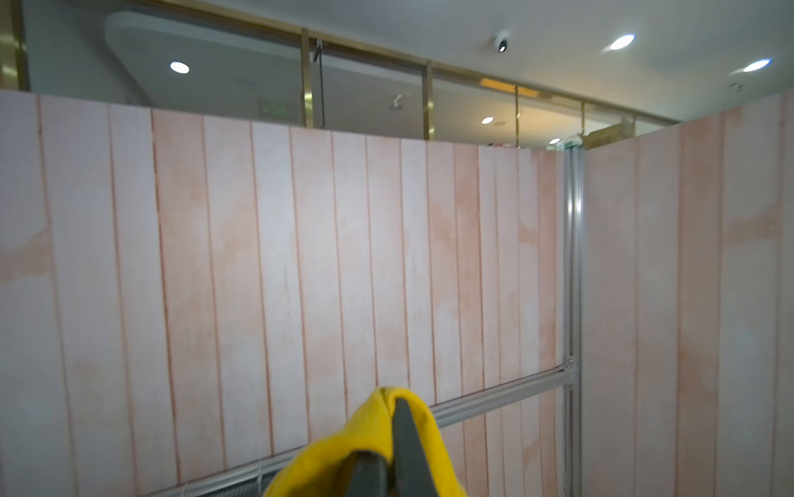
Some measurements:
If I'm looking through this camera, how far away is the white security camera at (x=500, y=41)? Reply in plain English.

It's roughly 1.820 m from the lens.

